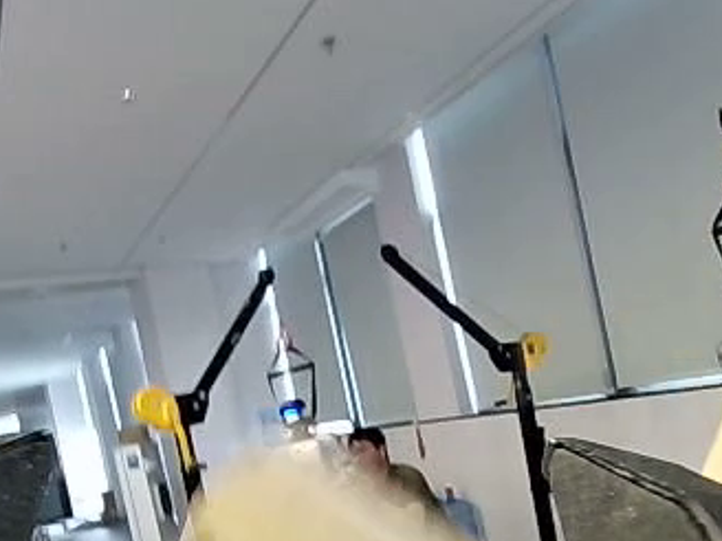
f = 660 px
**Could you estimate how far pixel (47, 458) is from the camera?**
95 millimetres

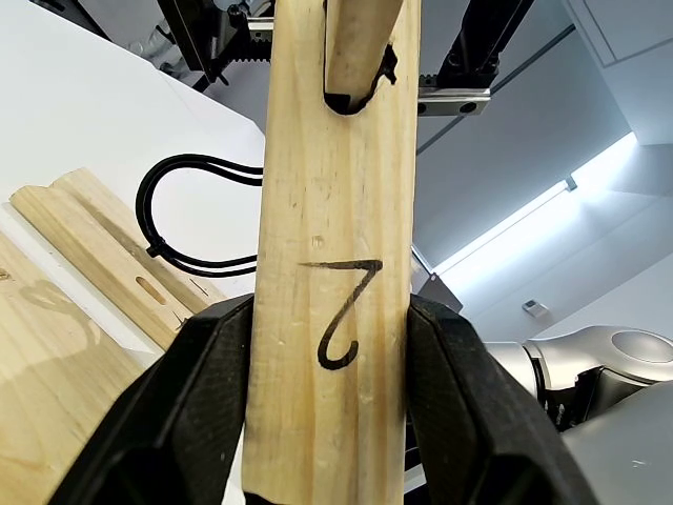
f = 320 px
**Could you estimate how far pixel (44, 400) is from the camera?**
157 millimetres

